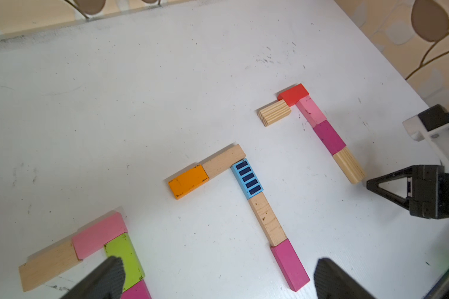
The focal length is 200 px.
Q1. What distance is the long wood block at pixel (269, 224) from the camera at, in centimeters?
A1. Somewhere near 30.1 centimeters.

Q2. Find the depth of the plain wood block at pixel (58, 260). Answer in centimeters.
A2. It's about 24.6 centimeters away.

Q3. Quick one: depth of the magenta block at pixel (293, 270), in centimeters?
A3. Around 28.3 centimeters.

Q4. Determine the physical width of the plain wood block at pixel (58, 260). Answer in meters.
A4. It's about 0.032 meters across.

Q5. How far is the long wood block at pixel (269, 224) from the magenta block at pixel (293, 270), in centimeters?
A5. roughly 6.6 centimeters

